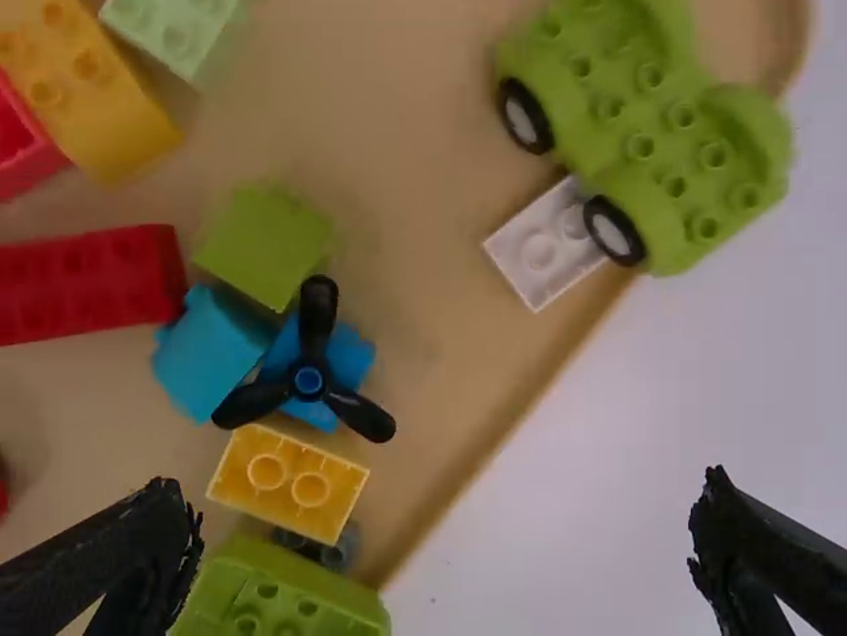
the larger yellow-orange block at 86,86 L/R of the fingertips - Left.
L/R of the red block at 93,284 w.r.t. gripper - Left.
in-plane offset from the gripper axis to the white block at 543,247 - 1.5 inches right, 0.6 inches up.
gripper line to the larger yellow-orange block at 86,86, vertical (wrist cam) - 2.7 inches up.
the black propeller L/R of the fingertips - Left.
